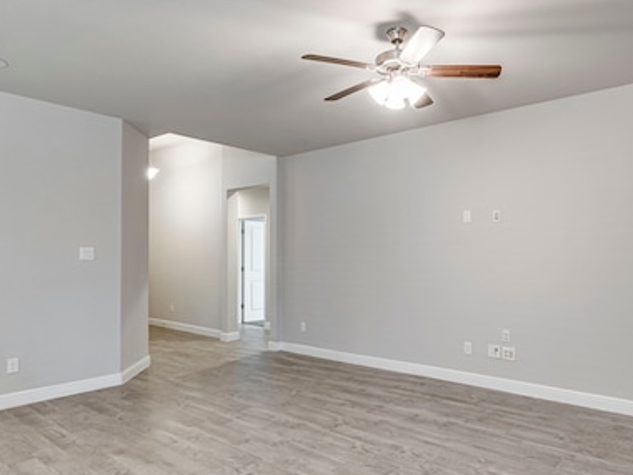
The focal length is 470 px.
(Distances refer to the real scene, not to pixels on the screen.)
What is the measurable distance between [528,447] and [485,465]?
1.47ft

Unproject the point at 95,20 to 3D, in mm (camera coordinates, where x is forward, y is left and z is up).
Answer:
(2878, 1237, 1229)

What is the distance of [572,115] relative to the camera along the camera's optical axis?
12.6ft

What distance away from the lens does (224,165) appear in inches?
288

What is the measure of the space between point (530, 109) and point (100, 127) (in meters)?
4.05

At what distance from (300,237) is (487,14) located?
4014 mm

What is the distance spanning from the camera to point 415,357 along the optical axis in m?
4.94

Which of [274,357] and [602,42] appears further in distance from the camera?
[274,357]

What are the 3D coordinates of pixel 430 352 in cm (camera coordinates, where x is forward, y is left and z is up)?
(480, -122, -122)

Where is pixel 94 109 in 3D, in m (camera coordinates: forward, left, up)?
(4.59, 2.00, 1.16)

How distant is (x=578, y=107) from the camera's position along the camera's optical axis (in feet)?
12.5

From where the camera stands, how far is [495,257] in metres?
4.31

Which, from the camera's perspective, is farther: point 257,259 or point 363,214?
point 257,259

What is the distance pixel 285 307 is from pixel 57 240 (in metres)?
2.81

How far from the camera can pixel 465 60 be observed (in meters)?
3.19

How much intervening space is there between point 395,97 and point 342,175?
2888mm

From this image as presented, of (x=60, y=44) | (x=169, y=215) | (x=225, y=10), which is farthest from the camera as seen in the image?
(x=169, y=215)

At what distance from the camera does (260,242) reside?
29.9 ft

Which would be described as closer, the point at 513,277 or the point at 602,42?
the point at 602,42

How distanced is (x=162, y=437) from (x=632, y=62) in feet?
13.9

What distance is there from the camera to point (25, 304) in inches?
171

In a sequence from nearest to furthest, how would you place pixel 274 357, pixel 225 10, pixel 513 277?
pixel 225 10 < pixel 513 277 < pixel 274 357

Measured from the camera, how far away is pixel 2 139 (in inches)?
168
